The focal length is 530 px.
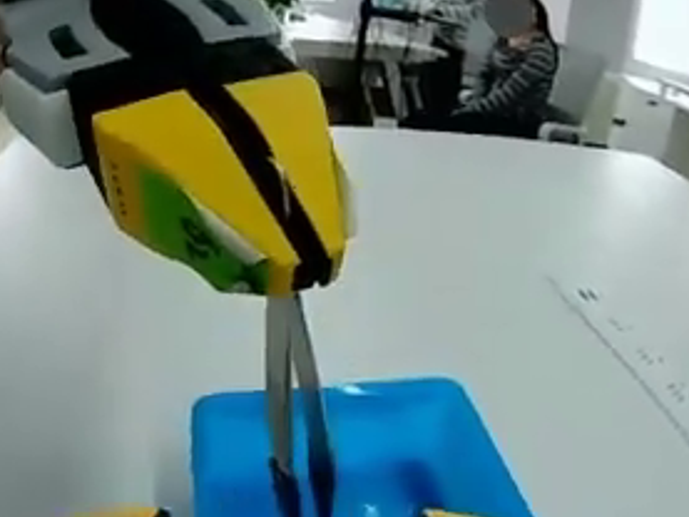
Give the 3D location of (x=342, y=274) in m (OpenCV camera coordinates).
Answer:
(-0.002, 0.013, 0.413)

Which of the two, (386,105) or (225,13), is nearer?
(225,13)

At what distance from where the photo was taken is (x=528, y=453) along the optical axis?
10.48 inches

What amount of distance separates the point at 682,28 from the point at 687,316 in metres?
5.588

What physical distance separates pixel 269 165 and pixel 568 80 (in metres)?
2.228

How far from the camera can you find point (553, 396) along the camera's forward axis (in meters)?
0.310

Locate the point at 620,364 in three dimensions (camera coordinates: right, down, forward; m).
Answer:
(0.206, 0.075, 0.346)

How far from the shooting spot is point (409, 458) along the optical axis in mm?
246

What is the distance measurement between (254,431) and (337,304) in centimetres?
16.6

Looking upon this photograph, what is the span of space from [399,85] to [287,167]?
2.349 metres

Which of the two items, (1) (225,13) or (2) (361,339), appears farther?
(2) (361,339)

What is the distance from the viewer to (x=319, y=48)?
209.8 centimetres

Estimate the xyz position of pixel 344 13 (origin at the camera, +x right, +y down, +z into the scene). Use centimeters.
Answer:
(3.3, -208.7, 414.5)

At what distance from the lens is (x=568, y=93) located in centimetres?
199.9

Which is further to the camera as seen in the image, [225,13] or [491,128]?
[491,128]

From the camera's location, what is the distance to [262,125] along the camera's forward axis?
0.099m

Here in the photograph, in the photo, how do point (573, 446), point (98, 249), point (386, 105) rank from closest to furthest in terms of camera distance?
point (573, 446) < point (98, 249) < point (386, 105)

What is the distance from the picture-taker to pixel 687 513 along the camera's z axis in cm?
22.6

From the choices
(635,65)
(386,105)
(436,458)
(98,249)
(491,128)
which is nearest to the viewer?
(436,458)

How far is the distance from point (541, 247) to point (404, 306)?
199mm

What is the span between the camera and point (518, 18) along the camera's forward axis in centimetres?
185.8

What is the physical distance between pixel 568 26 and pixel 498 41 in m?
2.182

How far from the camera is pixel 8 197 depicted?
18.85 inches
